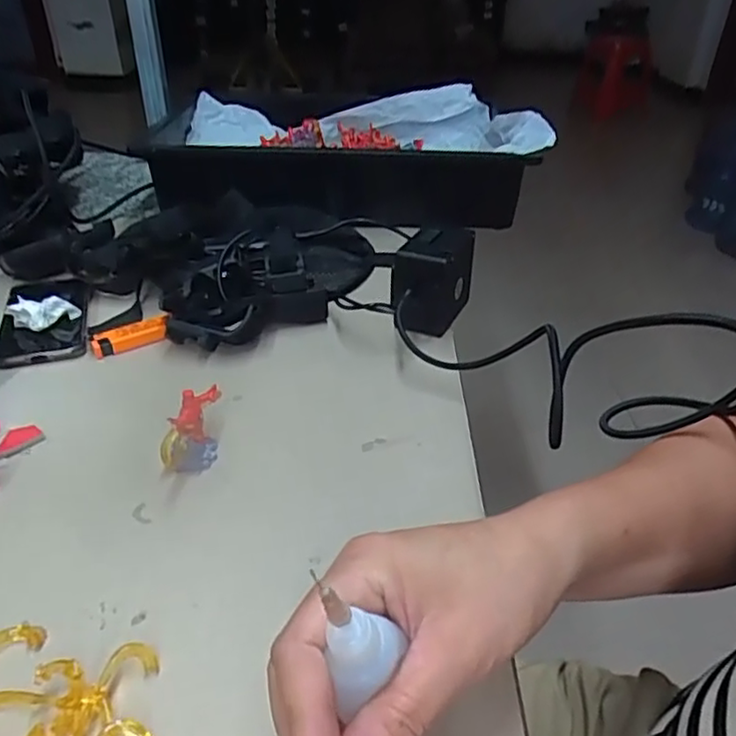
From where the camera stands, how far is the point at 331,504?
39.3 centimetres

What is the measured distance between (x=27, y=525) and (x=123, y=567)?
71 millimetres

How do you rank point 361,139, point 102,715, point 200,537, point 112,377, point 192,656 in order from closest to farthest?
point 102,715 < point 192,656 < point 200,537 < point 112,377 < point 361,139

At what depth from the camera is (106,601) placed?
0.33 metres

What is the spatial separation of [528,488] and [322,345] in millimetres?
924

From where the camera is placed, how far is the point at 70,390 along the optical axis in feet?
1.59

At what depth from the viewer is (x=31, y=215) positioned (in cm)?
67.4

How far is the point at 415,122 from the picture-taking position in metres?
0.93

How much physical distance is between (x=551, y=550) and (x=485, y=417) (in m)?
1.08

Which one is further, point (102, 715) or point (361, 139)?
point (361, 139)

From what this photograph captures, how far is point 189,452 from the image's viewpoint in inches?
16.21

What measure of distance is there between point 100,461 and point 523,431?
1.05m

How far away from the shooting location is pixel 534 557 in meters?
0.25

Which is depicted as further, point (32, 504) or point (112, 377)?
point (112, 377)

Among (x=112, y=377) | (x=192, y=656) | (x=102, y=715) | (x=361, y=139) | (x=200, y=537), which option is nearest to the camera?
(x=102, y=715)

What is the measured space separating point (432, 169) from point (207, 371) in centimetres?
35.7

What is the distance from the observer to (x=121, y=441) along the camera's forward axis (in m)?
0.43

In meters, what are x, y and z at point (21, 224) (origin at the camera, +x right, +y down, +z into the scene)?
(-0.361, -0.150, 0.668)

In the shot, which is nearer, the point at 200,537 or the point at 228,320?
the point at 200,537

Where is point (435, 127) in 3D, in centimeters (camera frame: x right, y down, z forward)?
(9.8, -35.1, 93.4)

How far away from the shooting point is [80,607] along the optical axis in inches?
12.74

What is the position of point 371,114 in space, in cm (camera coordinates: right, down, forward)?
(0.5, -37.2, 93.6)

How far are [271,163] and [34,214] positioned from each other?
25.5 centimetres
